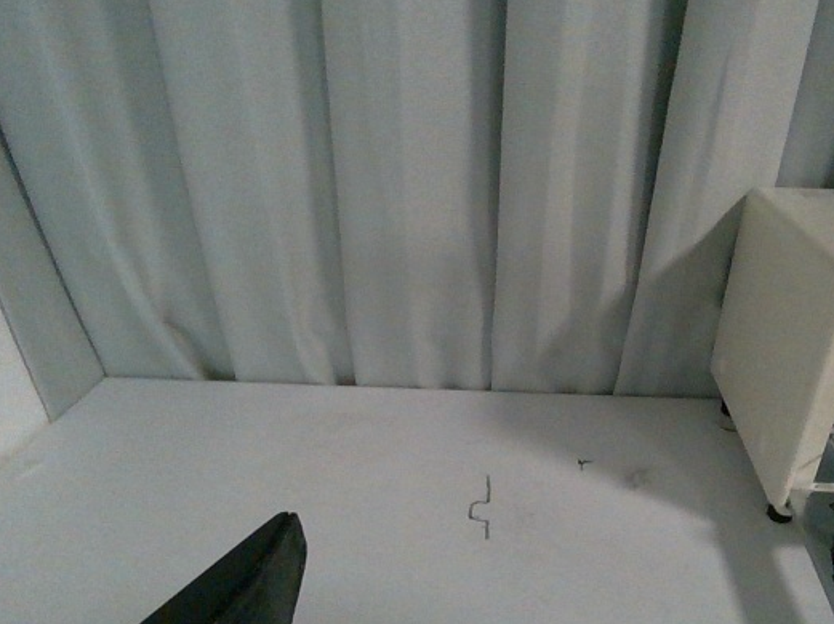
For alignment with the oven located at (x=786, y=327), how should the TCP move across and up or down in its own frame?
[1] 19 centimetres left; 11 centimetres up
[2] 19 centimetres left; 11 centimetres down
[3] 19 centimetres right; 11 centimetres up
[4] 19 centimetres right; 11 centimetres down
4
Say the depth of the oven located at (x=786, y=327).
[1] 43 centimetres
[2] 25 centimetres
1
